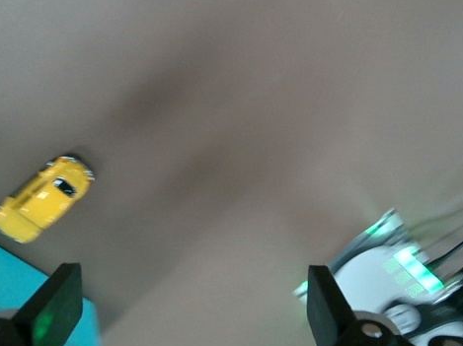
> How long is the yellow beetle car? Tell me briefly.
10.4 centimetres.
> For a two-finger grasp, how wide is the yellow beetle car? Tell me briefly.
5.0 centimetres or so.
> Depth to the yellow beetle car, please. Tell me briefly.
37.7 centimetres, roughly.
